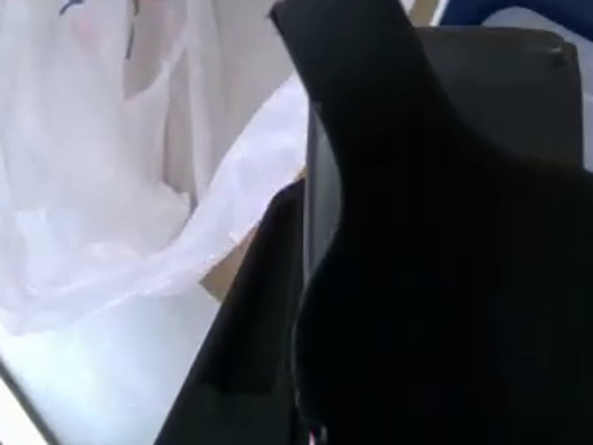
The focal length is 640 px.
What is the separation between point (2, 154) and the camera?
0.279 m

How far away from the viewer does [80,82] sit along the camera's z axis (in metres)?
0.303

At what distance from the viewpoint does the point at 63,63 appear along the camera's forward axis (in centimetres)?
30.4

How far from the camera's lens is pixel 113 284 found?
295 mm

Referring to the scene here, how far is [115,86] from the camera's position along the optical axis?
301mm

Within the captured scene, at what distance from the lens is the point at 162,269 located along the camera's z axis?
0.284 metres

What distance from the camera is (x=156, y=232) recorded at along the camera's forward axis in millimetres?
311

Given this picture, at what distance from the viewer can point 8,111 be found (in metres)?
0.284
